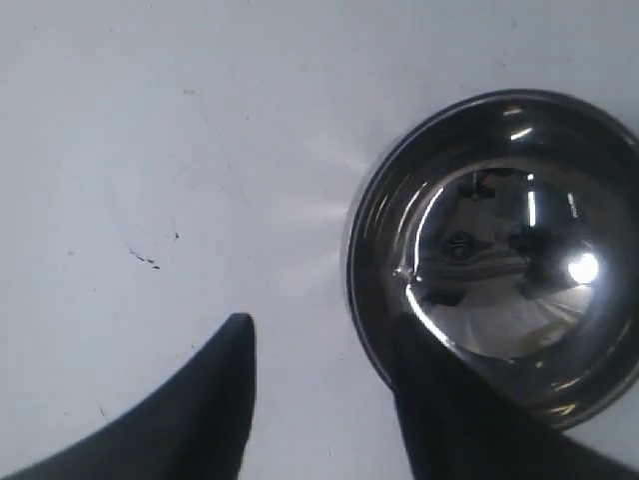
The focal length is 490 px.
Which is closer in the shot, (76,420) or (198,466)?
(198,466)

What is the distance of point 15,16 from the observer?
0.20 meters

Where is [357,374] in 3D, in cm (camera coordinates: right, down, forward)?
(1.9, 7.2, 22.7)

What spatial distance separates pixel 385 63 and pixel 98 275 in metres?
0.16

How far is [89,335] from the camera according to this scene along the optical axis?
21.1 centimetres

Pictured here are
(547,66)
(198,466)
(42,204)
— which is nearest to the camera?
(198,466)

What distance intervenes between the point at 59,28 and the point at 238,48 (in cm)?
7.3

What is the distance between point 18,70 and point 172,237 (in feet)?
0.30

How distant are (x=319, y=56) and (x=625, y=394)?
0.22 m

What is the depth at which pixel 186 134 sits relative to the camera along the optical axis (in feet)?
0.70

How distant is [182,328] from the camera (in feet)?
0.71

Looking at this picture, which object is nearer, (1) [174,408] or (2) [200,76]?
(1) [174,408]

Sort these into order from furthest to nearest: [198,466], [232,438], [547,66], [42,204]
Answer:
[547,66], [42,204], [232,438], [198,466]

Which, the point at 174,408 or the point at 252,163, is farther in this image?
the point at 252,163

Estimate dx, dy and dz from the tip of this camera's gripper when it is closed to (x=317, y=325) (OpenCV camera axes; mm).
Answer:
(-2, 17, 104)

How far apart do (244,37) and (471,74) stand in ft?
0.34

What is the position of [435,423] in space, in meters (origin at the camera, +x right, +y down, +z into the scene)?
(0.020, 0.035, 0.084)

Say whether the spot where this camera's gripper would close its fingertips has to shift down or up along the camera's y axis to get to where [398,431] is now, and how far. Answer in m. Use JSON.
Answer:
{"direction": "down", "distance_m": 0.067}

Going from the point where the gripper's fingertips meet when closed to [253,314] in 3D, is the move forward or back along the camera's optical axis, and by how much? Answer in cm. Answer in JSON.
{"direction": "forward", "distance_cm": 10.0}

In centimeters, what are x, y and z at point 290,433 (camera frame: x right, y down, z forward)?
(-1.2, 9.7, 22.4)

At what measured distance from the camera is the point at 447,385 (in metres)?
0.08

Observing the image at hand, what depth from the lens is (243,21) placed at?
215 mm

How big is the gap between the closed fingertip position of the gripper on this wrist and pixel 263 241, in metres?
0.10

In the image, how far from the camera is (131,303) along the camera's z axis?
0.697ft

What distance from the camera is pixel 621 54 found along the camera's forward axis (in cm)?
23.9

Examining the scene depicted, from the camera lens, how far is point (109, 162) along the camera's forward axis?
210mm

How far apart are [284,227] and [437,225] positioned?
6.7 centimetres
